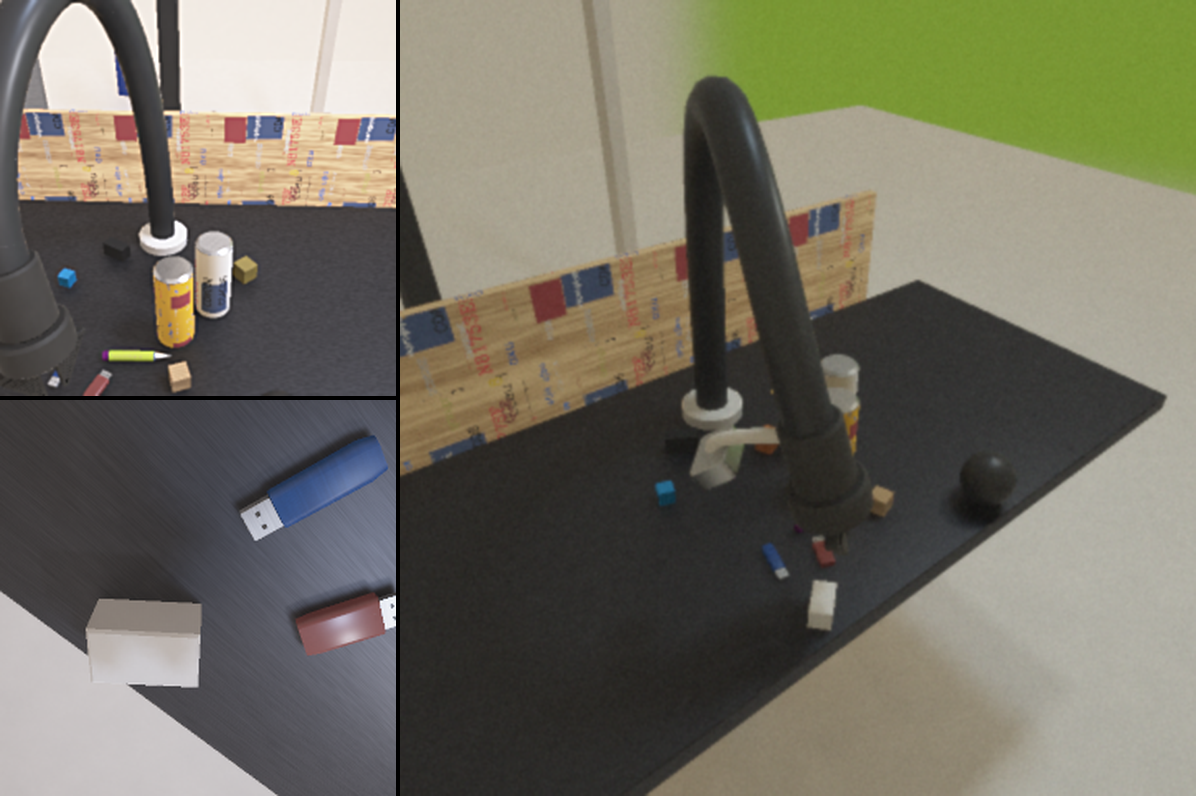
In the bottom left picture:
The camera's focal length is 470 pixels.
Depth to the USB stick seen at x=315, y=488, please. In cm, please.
Estimated at 16.7 cm.
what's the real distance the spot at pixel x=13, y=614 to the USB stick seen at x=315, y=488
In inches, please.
~42.7 in
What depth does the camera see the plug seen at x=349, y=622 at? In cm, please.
About 19.1 cm from the camera.
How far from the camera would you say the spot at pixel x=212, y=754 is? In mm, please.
1334 mm from the camera.
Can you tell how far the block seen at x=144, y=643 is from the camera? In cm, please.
It's 17.5 cm away.
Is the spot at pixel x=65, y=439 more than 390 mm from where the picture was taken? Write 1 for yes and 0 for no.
0
